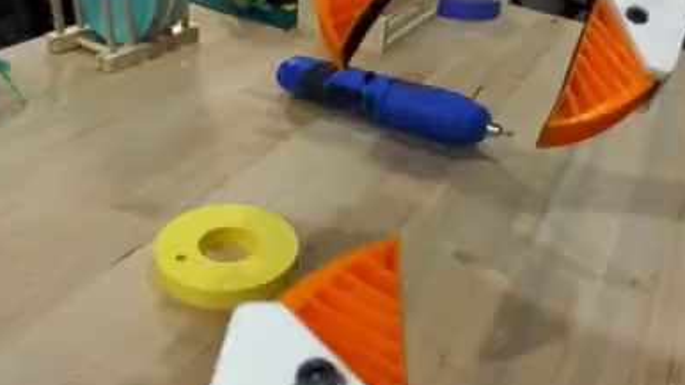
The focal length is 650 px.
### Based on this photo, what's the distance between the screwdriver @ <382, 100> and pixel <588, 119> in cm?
32.7

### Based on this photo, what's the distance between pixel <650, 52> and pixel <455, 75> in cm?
45.1

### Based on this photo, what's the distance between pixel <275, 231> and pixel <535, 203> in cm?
21.5

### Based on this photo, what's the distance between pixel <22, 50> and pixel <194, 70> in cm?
16.9

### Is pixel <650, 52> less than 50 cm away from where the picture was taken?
Yes

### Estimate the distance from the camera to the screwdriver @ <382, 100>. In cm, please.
58.6

